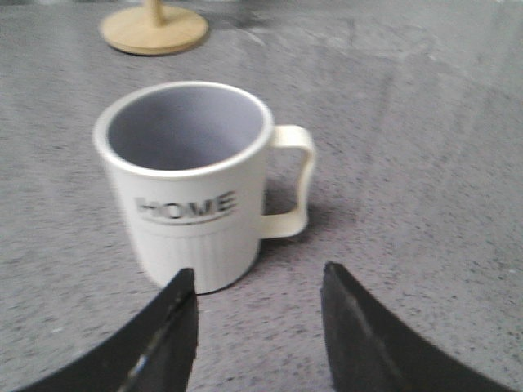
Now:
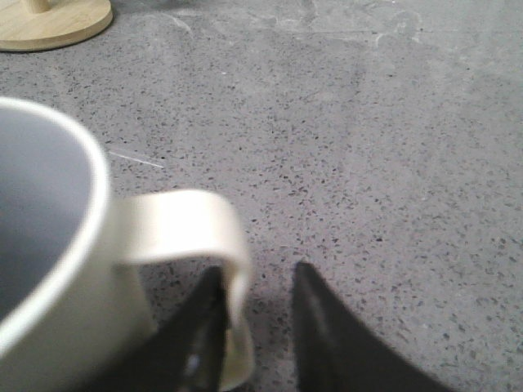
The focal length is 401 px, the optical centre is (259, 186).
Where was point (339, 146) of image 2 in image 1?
[366, 127]
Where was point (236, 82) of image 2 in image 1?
[297, 83]
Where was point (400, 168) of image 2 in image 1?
[405, 143]
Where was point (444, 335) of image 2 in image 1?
[416, 227]
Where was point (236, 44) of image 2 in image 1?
[297, 56]
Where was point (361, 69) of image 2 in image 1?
[388, 78]
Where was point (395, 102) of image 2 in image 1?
[409, 101]
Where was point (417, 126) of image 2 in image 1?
[422, 118]
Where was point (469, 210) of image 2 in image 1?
[446, 169]
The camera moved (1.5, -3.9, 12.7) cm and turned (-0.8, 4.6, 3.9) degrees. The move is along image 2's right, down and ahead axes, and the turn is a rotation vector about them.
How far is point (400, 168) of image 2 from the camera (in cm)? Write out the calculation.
Match in image 1: (405, 143)
Lens distortion: small
With the camera's turn undone = (405, 143) rotated by (0.8, -4.6, -3.9) degrees = (366, 130)
Shift in y = 130 - 168 = -38 px
Pixels from centre = 130 - 186 = -56 px
Depth = (focal length * move down - pixels from centre * move ahead) / shift = (401 * (-3.9) - (-56) * 12.7) / (-38) = (-1563.9 - (-711.2)) / (-38) = -852.7 / (-38) = 22.4 cm
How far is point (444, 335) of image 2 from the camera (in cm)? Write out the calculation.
Match in image 1: (416, 227)
Lens distortion: small
With the camera's turn undone = (416, 227) rotated by (0.8, -4.6, -3.9) degrees = (382, 211)
Shift in y = 211 - 335 = -124 px
Pixels from centre = 211 - 186 = 25 px
Depth = (focal length * move down - pixels from centre * move ahead) / shift = (401 * (-3.9) - 25 * 12.7) / (-124) = (-1563.9 - 317.5) / (-124) = -1881.4 / (-124) = 15.2 cm
